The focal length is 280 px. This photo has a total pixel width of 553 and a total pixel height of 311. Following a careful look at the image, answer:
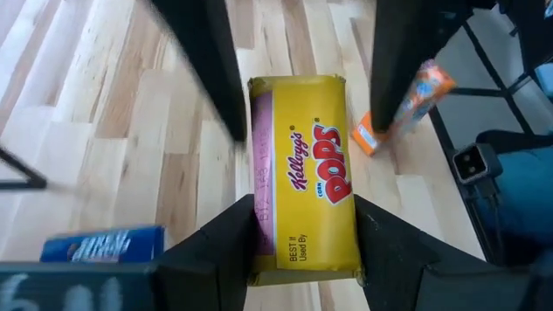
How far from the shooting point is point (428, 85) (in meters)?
0.310

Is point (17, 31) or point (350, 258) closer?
point (350, 258)

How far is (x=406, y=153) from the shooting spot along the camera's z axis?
1.371 feet

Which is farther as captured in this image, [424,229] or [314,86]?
[424,229]

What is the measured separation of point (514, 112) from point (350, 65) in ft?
6.795

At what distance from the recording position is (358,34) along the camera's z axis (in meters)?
0.534

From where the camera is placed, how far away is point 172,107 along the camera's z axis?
38.5cm

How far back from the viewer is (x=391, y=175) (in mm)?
394

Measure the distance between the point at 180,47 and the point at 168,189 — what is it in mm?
274

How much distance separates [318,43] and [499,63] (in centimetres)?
237.9

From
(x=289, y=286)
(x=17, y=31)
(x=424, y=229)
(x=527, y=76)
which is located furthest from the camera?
(x=527, y=76)

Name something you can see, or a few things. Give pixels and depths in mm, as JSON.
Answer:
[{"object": "yellow rectangular cardboard cereal box", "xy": [302, 177], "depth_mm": 86}]

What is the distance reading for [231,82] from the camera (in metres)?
0.092

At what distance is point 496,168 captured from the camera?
36.2cm

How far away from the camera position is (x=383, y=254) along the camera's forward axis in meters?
0.073

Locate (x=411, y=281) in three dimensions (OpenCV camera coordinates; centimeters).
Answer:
(3.0, 2.8, 6.1)

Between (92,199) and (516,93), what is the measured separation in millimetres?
2624

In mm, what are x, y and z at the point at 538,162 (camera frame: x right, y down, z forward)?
(670, 17, 710)
